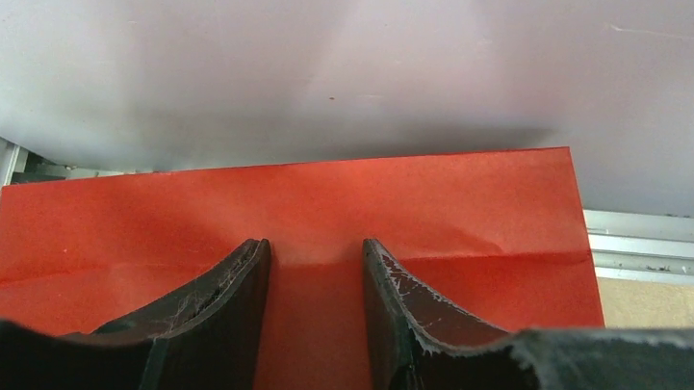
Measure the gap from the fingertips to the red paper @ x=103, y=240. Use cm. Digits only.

8.1

